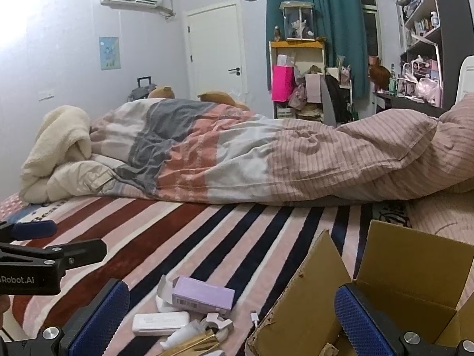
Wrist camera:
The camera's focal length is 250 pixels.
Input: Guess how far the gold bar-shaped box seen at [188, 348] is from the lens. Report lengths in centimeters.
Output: The z-distance from the camera to the gold bar-shaped box seen at [188, 348] is 26.6 cm.
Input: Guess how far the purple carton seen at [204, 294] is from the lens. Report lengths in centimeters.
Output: The z-distance from the camera to the purple carton seen at [204, 294] is 33.5 cm.
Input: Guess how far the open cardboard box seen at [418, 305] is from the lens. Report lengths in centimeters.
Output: The z-distance from the camera to the open cardboard box seen at [418, 305] is 19.2 cm.
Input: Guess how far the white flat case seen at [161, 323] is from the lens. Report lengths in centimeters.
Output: The z-distance from the camera to the white flat case seen at [161, 323] is 30.8 cm.
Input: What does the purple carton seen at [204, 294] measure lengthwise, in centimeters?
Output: Measured end to end, the purple carton seen at [204, 294] is approximately 8.8 cm.
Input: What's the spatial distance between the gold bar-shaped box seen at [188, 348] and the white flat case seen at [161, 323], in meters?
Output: The distance of the gold bar-shaped box seen at [188, 348] from the white flat case seen at [161, 323] is about 0.062 m.
